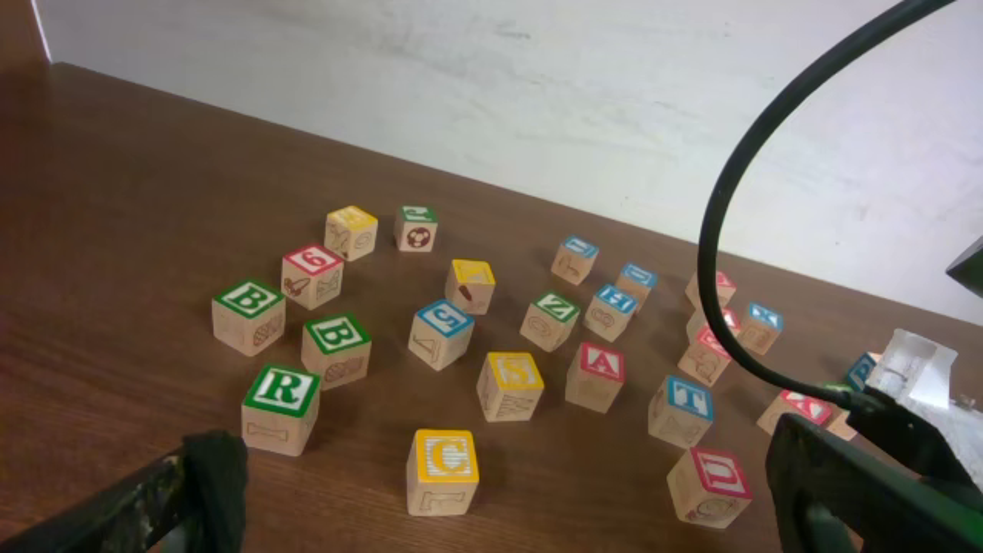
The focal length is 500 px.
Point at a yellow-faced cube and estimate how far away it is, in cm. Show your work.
Pixel: (510, 381)
Opposite edges: (509, 352), (509, 420)
Span in the image = 420 - 352 = 68 px
Real span ≈ 4.1 cm
Depth = focal length · real span / span in the image = 500 · 4.1 / 68 = 30.1 cm
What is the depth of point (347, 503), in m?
0.243
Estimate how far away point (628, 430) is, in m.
0.332
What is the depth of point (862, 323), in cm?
56.1
